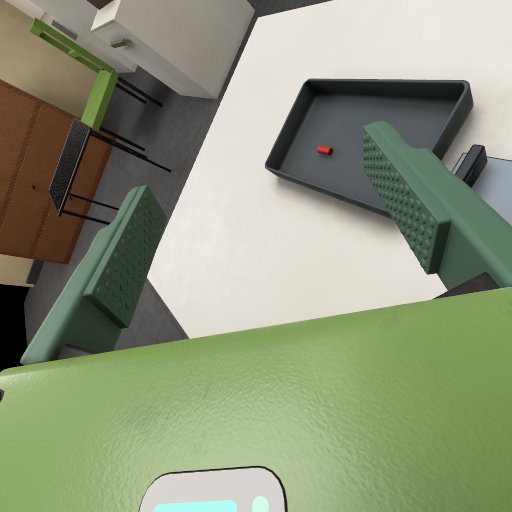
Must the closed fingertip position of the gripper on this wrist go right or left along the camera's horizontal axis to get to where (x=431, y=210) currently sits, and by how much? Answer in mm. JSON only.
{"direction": "right", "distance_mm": 49}

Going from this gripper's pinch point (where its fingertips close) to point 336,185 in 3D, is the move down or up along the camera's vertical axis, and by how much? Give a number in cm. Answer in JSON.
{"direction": "up", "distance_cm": 5.5}

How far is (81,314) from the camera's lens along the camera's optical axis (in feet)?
0.299

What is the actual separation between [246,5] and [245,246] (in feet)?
7.100

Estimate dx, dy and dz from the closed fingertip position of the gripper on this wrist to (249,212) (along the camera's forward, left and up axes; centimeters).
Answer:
(34.7, 1.0, 3.6)

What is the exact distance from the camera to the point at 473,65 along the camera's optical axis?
299 mm

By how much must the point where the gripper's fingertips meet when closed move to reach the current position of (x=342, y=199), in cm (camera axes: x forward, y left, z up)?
(21.3, -10.9, 3.1)

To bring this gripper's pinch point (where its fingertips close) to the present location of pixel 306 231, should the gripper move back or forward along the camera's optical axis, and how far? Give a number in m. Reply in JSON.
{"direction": "forward", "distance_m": 0.259}

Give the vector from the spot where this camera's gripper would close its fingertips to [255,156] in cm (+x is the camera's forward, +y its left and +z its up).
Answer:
(36.6, 0.0, 13.9)

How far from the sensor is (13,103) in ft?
9.115

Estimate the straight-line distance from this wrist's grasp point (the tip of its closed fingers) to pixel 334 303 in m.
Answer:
0.250

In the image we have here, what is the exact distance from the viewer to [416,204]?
8.4 cm

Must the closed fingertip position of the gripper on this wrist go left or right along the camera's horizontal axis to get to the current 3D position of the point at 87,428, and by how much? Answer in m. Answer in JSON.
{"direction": "left", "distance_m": 0.026}

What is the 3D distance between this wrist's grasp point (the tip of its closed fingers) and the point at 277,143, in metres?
0.319

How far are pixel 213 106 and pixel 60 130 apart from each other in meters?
2.104

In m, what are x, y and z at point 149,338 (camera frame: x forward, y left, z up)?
(1.997, 0.748, -0.579)

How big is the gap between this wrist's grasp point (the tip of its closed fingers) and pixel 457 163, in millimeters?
253

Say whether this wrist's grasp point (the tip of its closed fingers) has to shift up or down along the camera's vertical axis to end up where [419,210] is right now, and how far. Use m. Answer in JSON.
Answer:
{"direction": "down", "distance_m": 0.025}

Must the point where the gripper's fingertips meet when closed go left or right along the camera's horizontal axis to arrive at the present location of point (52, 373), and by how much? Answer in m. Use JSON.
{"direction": "left", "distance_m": 0.039}
